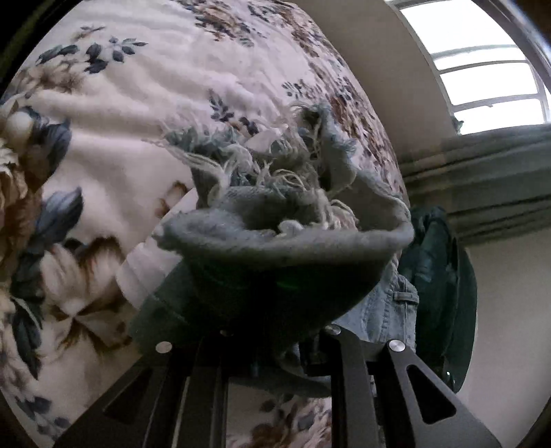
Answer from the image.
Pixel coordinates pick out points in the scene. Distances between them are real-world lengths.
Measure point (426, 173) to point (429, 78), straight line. Point (426, 173) and point (429, 78) are 567 millimeters apart.
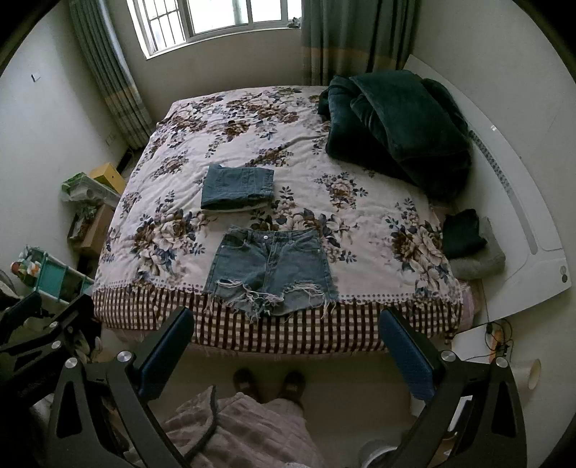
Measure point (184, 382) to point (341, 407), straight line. Point (184, 382) and point (341, 407) are 922 millimeters apart.
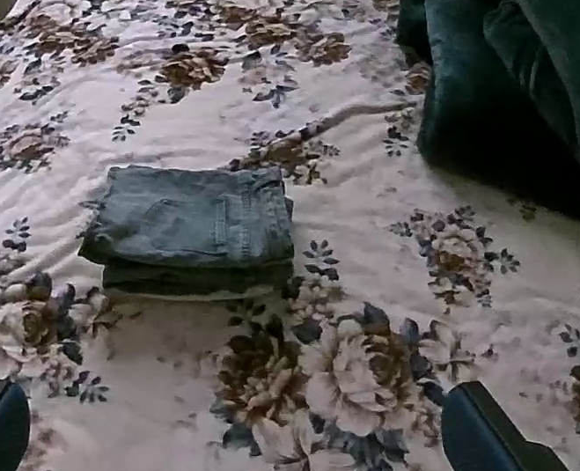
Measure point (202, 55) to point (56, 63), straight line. Point (202, 55) and point (56, 63) are 387 millimeters apart.
